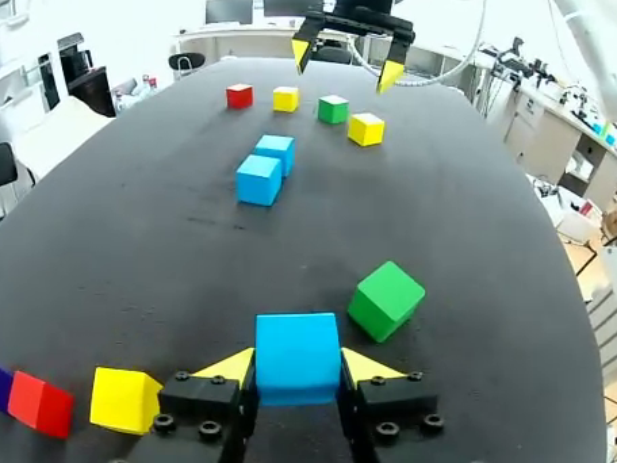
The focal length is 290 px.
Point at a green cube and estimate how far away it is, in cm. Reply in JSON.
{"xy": [387, 298], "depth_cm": 14.5}
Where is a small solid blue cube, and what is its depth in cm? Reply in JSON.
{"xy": [298, 349], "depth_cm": 9.7}
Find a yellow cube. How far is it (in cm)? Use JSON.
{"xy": [123, 394], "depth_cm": 10.2}
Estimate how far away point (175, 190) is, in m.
0.251
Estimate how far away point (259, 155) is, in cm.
25.1
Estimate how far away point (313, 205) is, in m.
0.241
